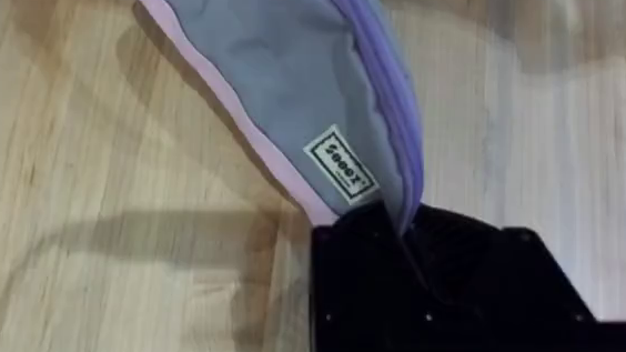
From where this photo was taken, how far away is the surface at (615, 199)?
Close to 12.1 inches.
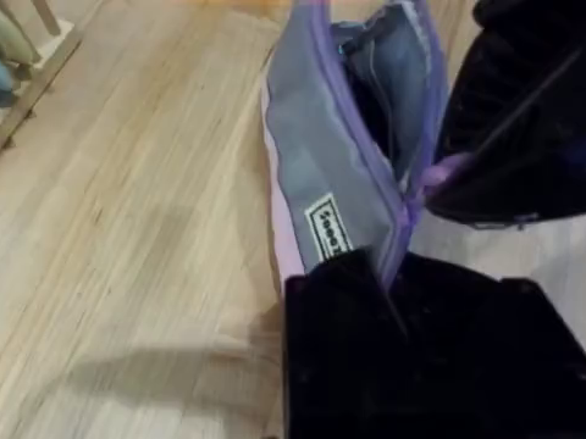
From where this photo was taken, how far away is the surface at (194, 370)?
Close to 10.2 inches.
